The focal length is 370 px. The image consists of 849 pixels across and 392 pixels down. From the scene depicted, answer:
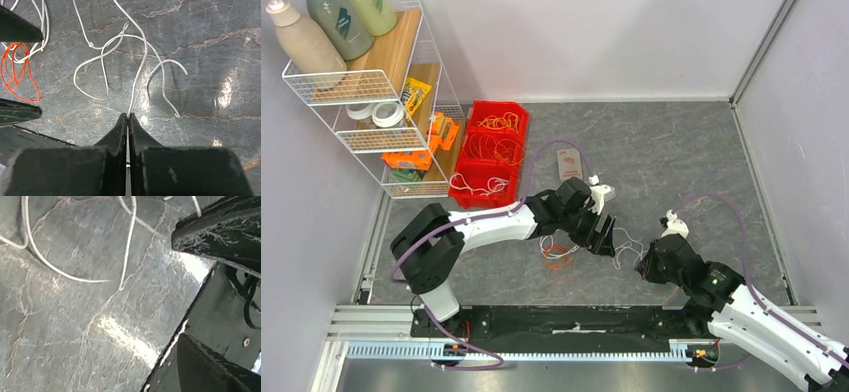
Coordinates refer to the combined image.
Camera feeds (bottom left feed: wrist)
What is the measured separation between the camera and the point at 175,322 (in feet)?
0.949

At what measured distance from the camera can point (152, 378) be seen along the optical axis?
0.930 ft

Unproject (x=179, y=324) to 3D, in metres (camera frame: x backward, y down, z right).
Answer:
(-0.292, 0.024, 0.037)

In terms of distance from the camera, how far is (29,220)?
0.197m

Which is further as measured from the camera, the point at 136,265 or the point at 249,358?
the point at 249,358

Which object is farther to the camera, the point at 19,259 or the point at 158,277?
the point at 158,277

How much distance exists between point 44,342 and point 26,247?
0.059 metres

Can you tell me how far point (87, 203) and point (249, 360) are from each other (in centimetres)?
22.8

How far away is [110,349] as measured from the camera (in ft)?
0.824

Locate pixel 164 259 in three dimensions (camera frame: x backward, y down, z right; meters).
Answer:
(-0.269, -0.025, 0.024)

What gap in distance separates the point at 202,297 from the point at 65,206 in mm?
143

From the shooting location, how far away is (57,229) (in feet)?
0.686

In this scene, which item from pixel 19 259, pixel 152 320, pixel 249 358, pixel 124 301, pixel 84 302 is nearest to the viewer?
pixel 19 259

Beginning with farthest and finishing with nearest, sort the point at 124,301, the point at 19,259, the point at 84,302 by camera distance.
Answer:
1. the point at 124,301
2. the point at 84,302
3. the point at 19,259

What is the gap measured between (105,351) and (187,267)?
9.2 centimetres

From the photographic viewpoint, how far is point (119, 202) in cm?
23.4

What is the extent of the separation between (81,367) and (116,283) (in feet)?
0.197

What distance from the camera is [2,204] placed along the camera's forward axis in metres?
0.186

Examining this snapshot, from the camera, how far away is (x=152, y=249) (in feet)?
0.853

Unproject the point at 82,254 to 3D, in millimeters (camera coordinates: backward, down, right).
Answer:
(-224, -24, -30)

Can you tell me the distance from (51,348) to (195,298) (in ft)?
0.429

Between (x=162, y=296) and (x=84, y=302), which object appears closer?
(x=84, y=302)

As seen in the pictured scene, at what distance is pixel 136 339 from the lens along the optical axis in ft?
0.872
